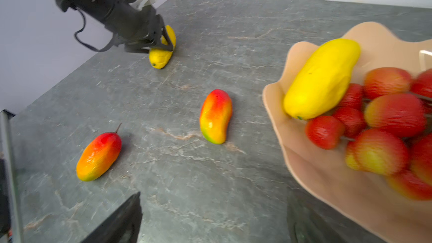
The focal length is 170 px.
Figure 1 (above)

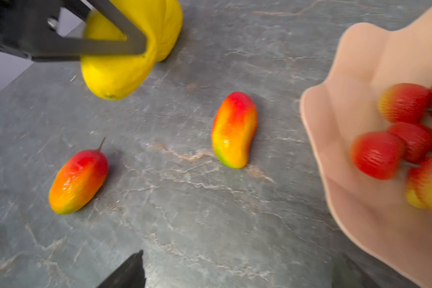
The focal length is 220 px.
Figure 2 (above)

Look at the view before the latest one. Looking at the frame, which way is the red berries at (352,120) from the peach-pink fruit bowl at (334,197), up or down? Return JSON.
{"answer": "up"}
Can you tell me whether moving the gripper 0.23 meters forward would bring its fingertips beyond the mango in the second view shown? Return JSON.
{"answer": true}
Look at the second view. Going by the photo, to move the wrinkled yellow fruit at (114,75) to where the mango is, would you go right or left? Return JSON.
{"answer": "right"}
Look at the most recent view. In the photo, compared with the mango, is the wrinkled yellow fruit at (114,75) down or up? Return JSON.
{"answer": "up"}
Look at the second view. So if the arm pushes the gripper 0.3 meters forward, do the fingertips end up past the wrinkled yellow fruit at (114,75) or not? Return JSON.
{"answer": true}
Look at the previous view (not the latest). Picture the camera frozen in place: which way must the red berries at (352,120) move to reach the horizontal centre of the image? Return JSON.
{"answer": "left"}
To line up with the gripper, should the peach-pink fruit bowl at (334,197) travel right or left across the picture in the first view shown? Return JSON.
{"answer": "left"}
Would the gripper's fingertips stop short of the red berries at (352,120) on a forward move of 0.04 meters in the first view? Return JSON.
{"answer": true}
